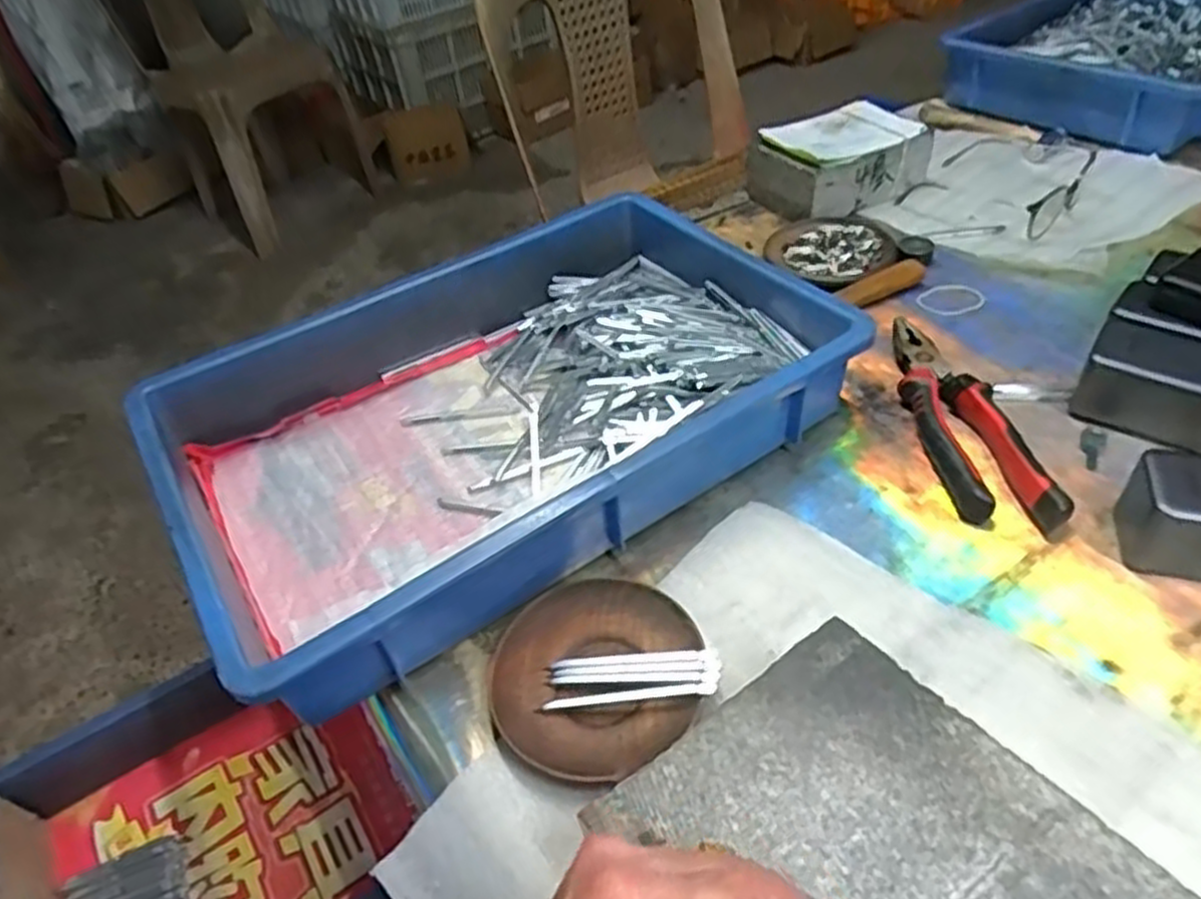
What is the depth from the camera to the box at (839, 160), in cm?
78.2
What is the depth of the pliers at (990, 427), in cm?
54.3
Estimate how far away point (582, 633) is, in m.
0.421
